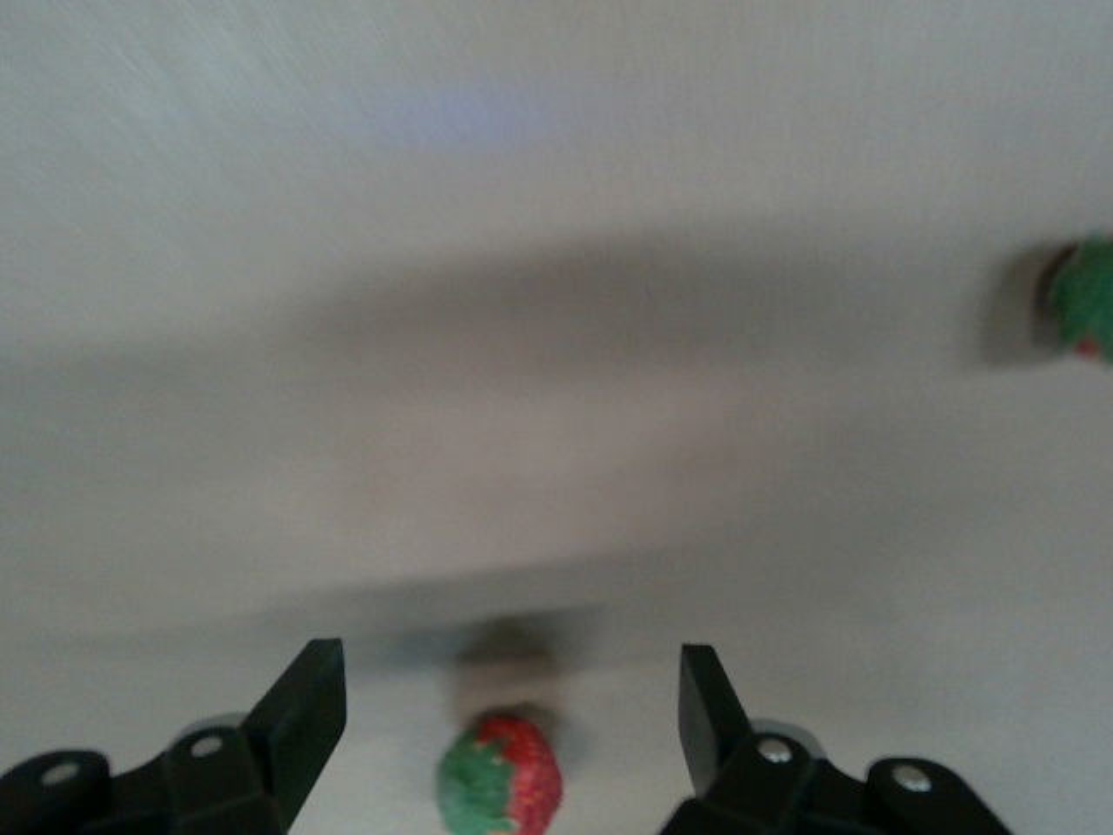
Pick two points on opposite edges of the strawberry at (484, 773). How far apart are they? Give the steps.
Real size ≈ 3.2 cm
Opposite edges: (437, 773), (560, 773)
Apparent size = 560 - 437 = 123 px
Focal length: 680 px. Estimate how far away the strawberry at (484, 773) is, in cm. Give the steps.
Depth = focal length · real size / apparent size = 680 · 3.2 / 123 = 17.7 cm
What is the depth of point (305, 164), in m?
0.137
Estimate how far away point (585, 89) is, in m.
0.137
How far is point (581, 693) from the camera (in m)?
0.186
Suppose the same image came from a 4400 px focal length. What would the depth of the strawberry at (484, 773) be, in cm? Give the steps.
Depth = focal length · real size / apparent size = 4400 · 3.2 / 123 = 114.5 cm
